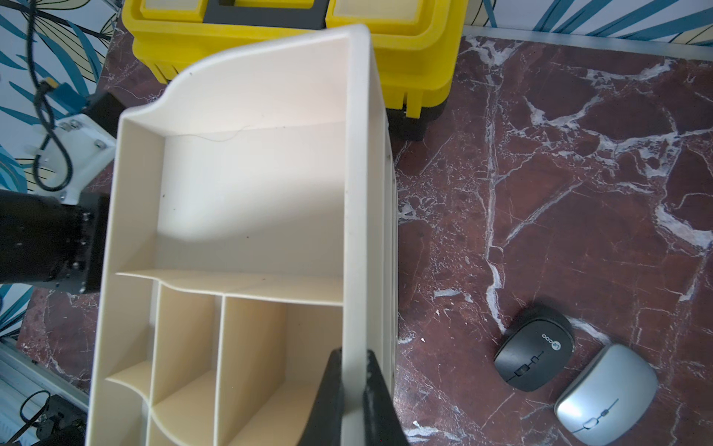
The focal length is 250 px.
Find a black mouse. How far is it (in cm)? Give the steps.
Pixel: (533, 355)
Opposite edges: (509, 384), (560, 313)
Size in pixels = √((560 - 509)² + (384 - 313)²) = 87 px
Actual size ≈ 10.0 cm
Distance from the camera = focal length × actual size / size in pixels = 250 × 10.0 / 87 = 28.7 cm
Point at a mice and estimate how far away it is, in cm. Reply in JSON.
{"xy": [607, 398], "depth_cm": 27.8}
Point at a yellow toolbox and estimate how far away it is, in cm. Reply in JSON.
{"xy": [417, 28], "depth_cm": 19.8}
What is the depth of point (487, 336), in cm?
32.6
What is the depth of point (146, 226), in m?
0.177
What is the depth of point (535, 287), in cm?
31.9
